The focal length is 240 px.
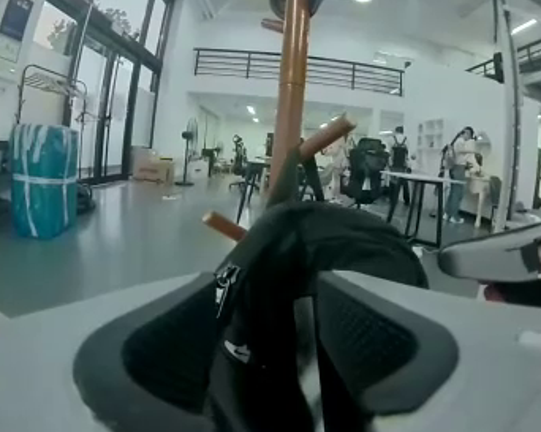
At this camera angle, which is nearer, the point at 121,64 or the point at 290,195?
the point at 290,195

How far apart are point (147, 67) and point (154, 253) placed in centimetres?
418.1

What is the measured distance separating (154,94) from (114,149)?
1.68 metres

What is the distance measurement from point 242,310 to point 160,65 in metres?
5.83

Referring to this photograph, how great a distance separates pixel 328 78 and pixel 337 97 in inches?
21.26

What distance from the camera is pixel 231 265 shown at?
0.15 metres

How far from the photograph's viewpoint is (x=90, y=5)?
6.420ft

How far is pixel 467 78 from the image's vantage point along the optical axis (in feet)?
11.28

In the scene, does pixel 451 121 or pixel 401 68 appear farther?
pixel 401 68

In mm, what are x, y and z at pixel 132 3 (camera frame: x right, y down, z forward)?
(-2551, -3636, 2828)

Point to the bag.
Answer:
(263,393)

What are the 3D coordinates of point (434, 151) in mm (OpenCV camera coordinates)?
(3222, -1131, 4032)

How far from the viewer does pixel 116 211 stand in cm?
251.9

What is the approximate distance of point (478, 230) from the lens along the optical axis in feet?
9.51

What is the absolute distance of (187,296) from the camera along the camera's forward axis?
0.08 m

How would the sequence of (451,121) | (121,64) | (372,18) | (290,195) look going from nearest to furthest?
(290,195) → (121,64) → (451,121) → (372,18)

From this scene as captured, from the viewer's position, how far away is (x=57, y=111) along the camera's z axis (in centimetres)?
219.2

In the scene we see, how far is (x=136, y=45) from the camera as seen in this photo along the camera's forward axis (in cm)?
328.6

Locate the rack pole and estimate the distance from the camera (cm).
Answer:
(296, 73), 24.4 cm
